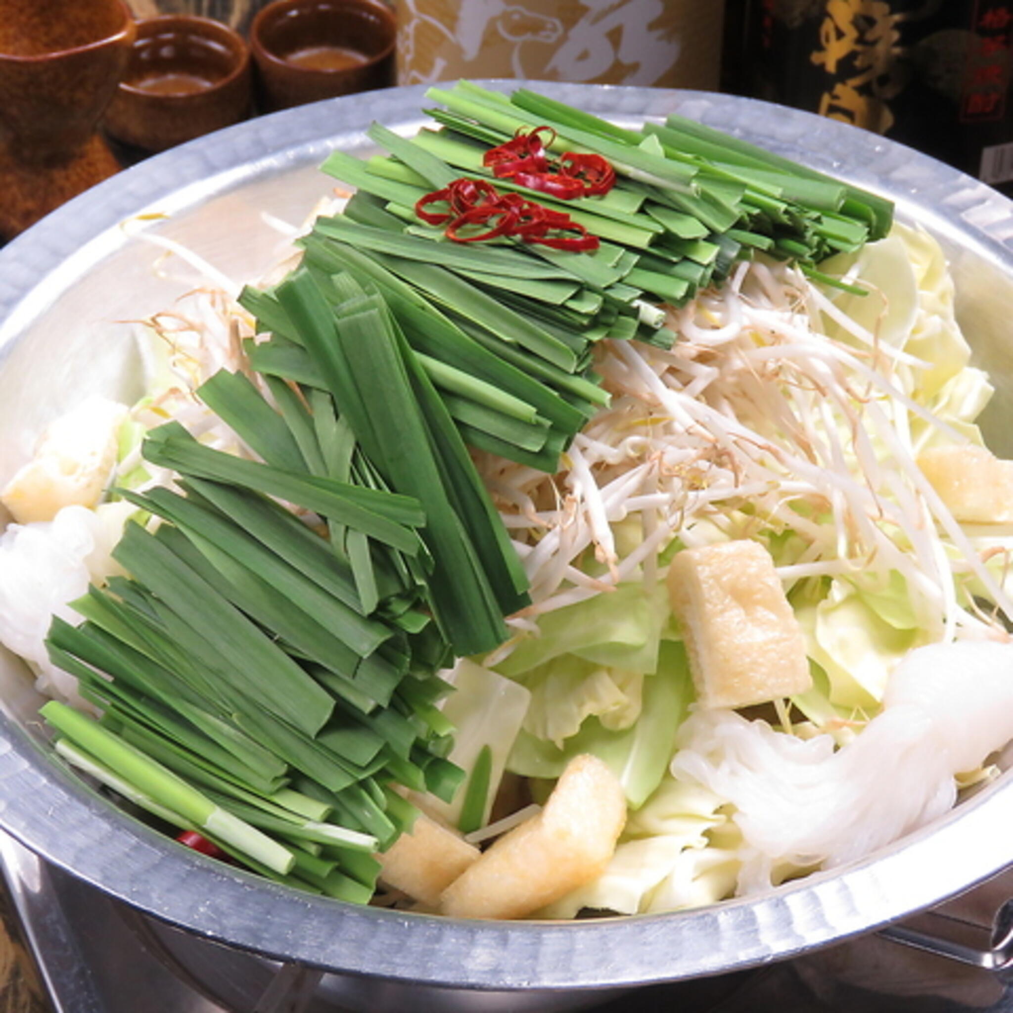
distance from camera to the brown ceramic cup at 180,82?
[A] 59 inches [B] 12 inches [C] 27 inches
=> C
Need depth of the surface at 829,227 from the camera.
[A] 8 inches [B] 17 inches
=> B
Please report the distance between the lens and the surface at 785,274.
[A] 9 inches [B] 17 inches [C] 32 inches [D] 5 inches
=> B
